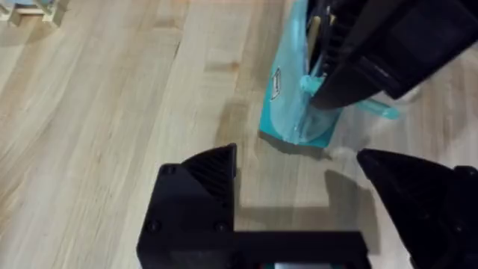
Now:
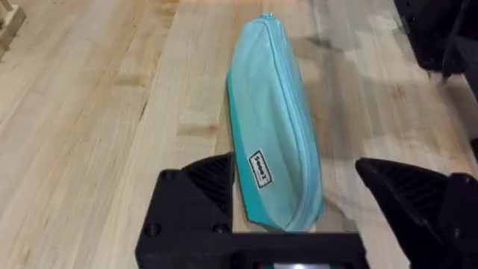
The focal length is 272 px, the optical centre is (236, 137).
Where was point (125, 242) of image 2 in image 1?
[164, 153]
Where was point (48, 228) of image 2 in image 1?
[110, 140]
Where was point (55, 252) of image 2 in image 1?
[116, 156]
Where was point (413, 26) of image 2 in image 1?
out of view
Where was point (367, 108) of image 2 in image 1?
hidden
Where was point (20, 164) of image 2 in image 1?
[88, 93]
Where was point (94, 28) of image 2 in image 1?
out of view
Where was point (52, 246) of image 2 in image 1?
[114, 153]
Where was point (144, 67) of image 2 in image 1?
[178, 9]
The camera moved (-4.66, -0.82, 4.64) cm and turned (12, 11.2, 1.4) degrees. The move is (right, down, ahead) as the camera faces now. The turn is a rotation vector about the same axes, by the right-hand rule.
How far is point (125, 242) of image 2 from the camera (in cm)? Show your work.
In image 1: (164, 153)
Lens distortion: small
With the camera's turn undone = (164, 153) rotated by (-12, -11.2, -1.4) degrees = (100, 218)
Disparity in x = 100 - 125 = -25 px
Pixels from centre = 100 - 236 = -136 px
Depth = (focal length * move right - pixels from centre * move ahead) / disparity = (272 * (-4.66) - (-136) * 4.64) / (-25) = (-1267.52 - (-631.04)) / (-25) = -636.48 / (-25) = 25.5 cm
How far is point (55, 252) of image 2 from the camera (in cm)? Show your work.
In image 1: (116, 156)
Lens distortion: small
With the camera's turn undone = (116, 156) rotated by (-12, -11.2, -1.4) degrees = (40, 225)
Disparity in y = 225 - 252 = -27 px
Pixels from centre = 225 - 137 = 88 px
Depth = (focal length * move down - pixels from centre * move ahead) / disparity = (272 * (-0.82) - 88 * 4.64) / (-27) = (-223.04 - 408.32) / (-27) = -631.36 / (-27) = 23.4 cm
